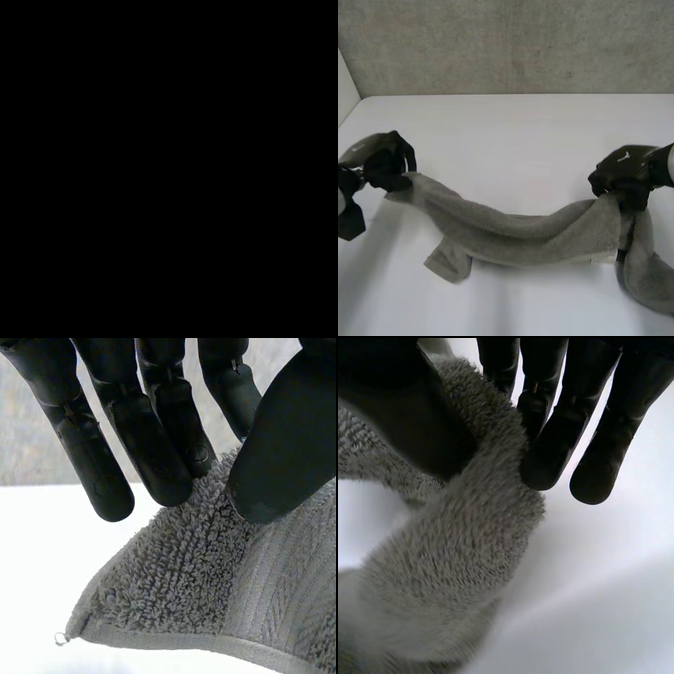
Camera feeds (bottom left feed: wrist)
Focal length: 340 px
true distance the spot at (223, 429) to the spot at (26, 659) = 24 inches
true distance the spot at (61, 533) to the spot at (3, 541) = 3 inches
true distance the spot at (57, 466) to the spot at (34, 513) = 7 inches
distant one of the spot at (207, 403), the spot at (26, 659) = the spot at (207, 403)
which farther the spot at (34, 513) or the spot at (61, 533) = the spot at (34, 513)
